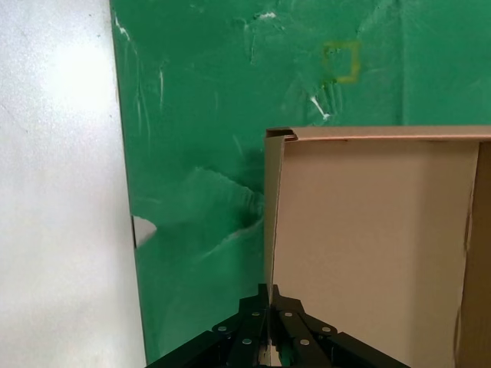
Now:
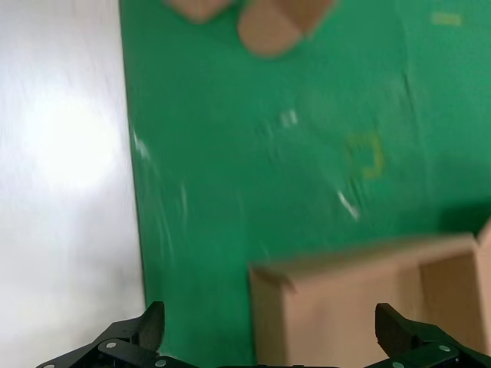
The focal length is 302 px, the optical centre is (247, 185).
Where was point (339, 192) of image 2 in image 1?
[312, 98]
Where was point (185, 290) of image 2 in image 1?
[160, 164]
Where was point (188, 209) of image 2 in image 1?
[164, 93]
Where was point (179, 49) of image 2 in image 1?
out of view
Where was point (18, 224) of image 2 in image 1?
[12, 88]
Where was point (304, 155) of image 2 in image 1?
[279, 55]
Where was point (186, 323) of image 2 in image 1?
[161, 192]
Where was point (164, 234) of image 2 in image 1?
[142, 112]
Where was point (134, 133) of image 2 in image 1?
[115, 16]
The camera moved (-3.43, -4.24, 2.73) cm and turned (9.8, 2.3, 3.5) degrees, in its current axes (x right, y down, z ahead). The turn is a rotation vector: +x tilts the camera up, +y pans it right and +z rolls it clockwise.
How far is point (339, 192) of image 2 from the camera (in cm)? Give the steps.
Same point in image 1: (312, 98)
Lens distortion: small
With the camera's turn undone = (312, 98) rotated by (-9.8, -2.3, -3.5) degrees = (294, 149)
Shift in x = 294 − 339 = -45 px
Pixels from centre = 294 − 247 = 47 px
Depth = (focal length × move right − pixels from centre × move ahead) / shift = (302 × (-3.43) − 47 × 2.73) / (-45) = (-1035.86 − 128.31) / (-45) = -1164.17 / (-45) = 25.9 cm
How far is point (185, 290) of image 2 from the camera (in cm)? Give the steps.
Same point in image 1: (160, 164)
Lens distortion: small
With the camera's turn undone = (160, 164) rotated by (-9.8, -2.3, -3.5) degrees = (147, 222)
Shift in y = 222 − 290 = -68 px
Pixels from centre = 222 − 185 = 37 px
Depth = (focal length × move down − pixels from centre × move ahead) / shift = (302 × (-4.24) − 37 × 2.73) / (-68) = (-1280.48 − 101.01) / (-68) = -1381.49 / (-68) = 20.3 cm
